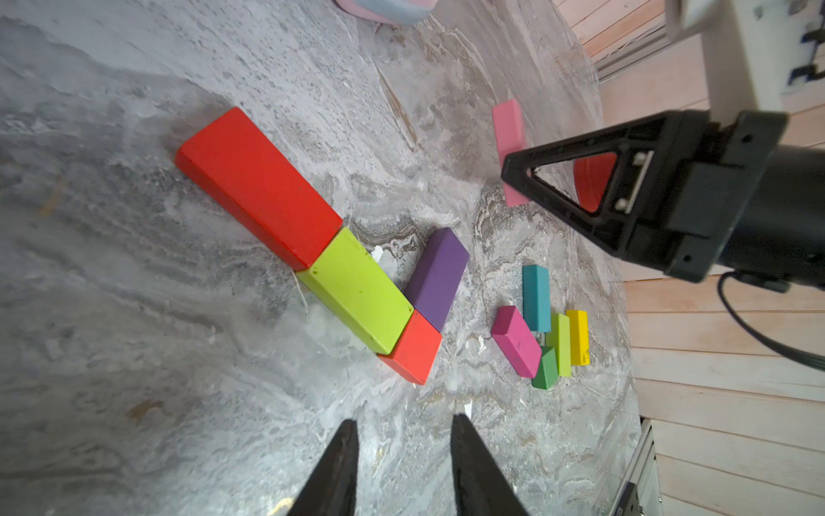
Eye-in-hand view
Estimate the red block seen at (227, 158)'s real width, not how big it looks in the image. (in metres)
Close to 0.030m.
What is the true length of the magenta block seen at (514, 337), not its size in pixels? (in metres)
Best guess, 0.064m.
Which has the larger depth value, the teal block seen at (534, 273) or the red block seen at (227, 158)?
The teal block is more distant.
